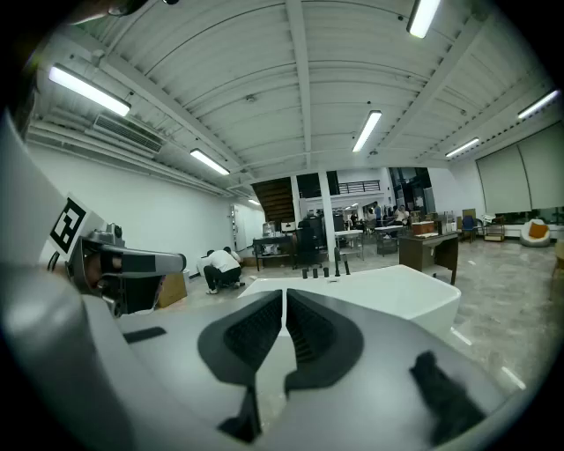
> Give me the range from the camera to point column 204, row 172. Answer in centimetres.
I'd say 344.0 centimetres.
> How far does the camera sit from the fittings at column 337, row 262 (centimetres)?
Roughly 116.8 centimetres.
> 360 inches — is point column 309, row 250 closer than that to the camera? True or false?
true
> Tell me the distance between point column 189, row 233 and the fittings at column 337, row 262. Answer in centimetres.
Straight line: 395.6 centimetres.
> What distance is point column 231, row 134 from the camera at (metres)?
Close to 2.186 metres.
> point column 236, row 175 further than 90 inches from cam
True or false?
true
